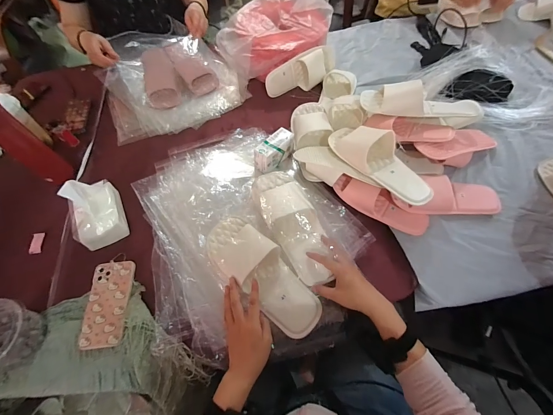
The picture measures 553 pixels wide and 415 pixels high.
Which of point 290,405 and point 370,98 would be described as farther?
point 370,98

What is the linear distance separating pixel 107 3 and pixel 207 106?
499 millimetres

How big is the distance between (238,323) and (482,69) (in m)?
0.863

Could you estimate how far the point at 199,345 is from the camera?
0.473 metres

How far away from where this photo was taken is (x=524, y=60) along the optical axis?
2.588 ft

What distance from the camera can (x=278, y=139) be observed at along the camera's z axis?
2.088ft

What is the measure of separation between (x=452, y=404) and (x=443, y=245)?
0.956 feet

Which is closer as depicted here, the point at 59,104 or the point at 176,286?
the point at 176,286

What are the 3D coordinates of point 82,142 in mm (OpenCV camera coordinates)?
(-549, -185, 752)

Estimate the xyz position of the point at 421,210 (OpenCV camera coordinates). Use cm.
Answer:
(31.7, 0.7, 58.1)

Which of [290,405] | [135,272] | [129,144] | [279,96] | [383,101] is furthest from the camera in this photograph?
[279,96]

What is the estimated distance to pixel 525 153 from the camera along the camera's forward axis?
0.641 metres

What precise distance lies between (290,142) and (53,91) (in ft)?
2.634

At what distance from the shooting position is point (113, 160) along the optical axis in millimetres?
699

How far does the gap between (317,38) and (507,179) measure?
1.984ft

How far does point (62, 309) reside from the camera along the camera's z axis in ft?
1.701

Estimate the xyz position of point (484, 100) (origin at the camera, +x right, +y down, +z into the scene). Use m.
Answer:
(0.541, -0.277, 0.691)

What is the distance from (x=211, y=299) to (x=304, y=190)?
306 millimetres

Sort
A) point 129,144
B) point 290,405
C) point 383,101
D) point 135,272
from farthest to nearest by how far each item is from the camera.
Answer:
point 129,144 → point 383,101 → point 135,272 → point 290,405

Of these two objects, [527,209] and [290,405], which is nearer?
[290,405]

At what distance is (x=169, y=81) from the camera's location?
0.811m

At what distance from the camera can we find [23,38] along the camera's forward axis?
1267mm

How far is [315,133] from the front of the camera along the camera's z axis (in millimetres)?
713
